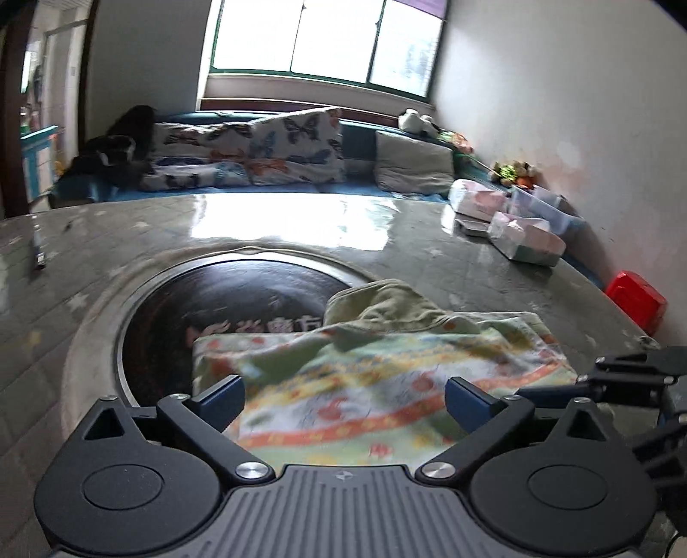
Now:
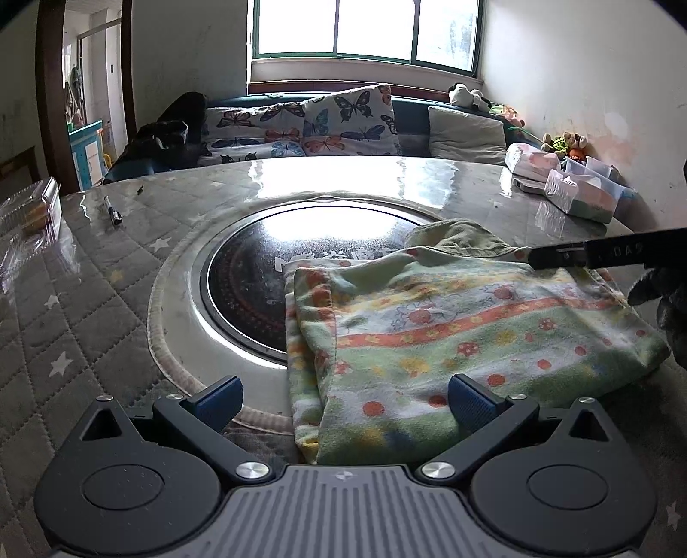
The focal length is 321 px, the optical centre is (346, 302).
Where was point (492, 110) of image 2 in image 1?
[441, 136]
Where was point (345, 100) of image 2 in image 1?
[293, 122]
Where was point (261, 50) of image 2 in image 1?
[217, 65]
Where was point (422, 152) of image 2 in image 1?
[366, 178]
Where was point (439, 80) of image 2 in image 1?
[390, 105]
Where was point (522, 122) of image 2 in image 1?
[471, 150]
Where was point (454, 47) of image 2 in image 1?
[409, 71]
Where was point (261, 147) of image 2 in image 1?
[205, 168]
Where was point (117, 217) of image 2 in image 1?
[41, 261]
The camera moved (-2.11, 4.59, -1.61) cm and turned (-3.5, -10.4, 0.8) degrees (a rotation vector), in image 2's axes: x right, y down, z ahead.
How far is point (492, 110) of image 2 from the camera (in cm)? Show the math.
In image 1: (441, 136)
Lens distortion: too large to triangulate
Depth by eye: about 193.0 cm
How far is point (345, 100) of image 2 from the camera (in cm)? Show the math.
In image 1: (293, 122)
Lens distortion: too large to triangulate
Depth by eye: about 158.5 cm
